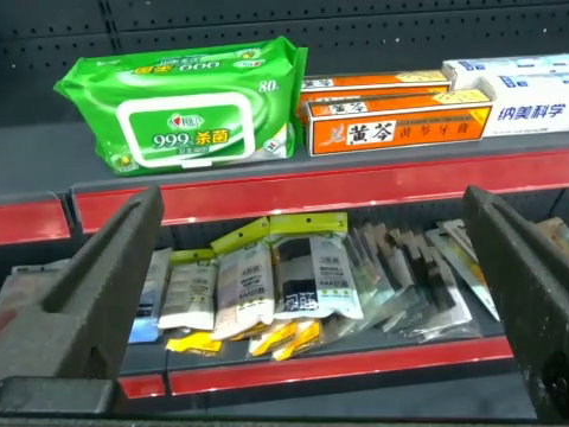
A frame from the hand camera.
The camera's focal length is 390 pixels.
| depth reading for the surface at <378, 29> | 0.618 meters |
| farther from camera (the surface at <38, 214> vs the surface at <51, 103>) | the surface at <51, 103> |
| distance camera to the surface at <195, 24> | 0.576 meters |
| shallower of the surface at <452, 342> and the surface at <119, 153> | the surface at <119, 153> |
